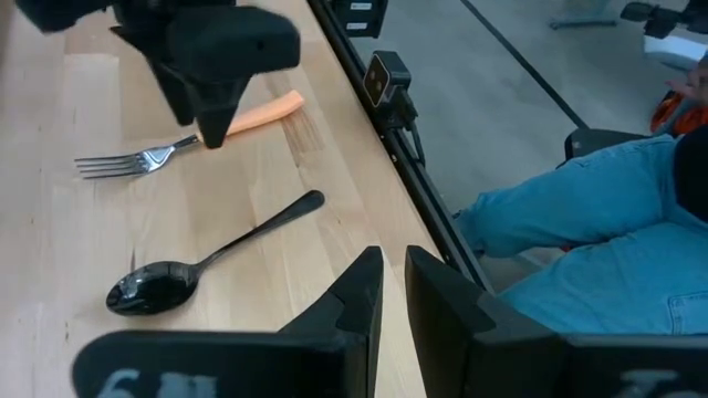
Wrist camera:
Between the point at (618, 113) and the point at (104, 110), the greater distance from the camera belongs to the point at (618, 113).
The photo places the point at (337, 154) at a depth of 36.3 centimetres.
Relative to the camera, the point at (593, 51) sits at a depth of 245.5 centimetres.
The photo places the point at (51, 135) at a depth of 30.5 centimetres.
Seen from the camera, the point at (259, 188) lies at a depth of 31.9 centimetres.
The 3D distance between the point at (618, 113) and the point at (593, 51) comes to 70.8 centimetres.
